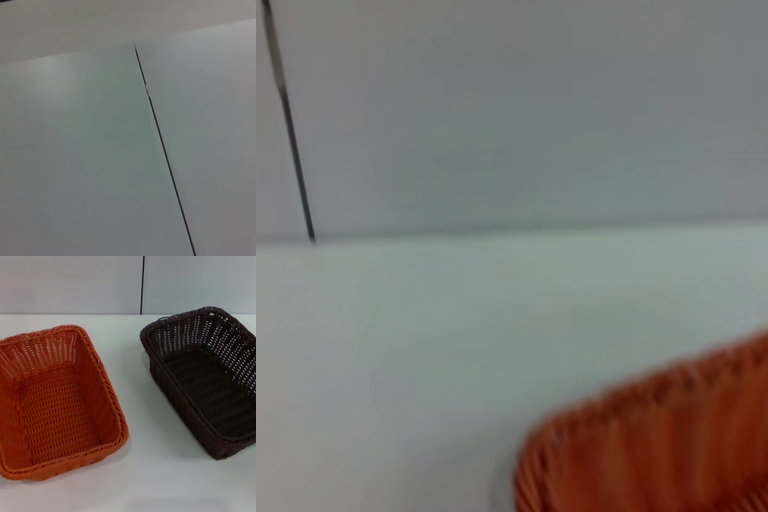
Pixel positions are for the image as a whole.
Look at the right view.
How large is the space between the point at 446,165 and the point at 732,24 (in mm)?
173

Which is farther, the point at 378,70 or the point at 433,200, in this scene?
the point at 433,200

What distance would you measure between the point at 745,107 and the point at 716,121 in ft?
0.060

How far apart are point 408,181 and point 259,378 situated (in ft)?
0.461

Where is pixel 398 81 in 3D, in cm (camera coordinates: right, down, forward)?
(-5.9, -9.1, 38.5)

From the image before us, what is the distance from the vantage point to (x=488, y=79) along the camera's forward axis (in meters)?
0.395

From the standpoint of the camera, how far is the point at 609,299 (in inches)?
18.19

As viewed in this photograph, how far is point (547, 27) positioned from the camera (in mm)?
378

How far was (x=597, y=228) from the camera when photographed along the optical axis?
0.503 meters

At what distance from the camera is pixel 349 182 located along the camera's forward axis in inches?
17.04

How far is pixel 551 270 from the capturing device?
47.6cm

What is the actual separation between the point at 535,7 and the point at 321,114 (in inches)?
4.93

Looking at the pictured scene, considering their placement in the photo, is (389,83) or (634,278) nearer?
(389,83)

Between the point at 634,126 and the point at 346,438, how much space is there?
0.240m

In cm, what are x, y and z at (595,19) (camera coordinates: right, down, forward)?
(4.2, -12.1, 38.0)

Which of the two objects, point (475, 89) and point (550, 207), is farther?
point (550, 207)

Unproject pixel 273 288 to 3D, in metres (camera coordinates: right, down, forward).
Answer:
(-0.142, 0.020, 0.438)

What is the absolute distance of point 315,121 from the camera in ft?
1.301

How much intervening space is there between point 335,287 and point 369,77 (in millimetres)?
133

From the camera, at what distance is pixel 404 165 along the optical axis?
0.430 metres

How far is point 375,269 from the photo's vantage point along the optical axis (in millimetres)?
459
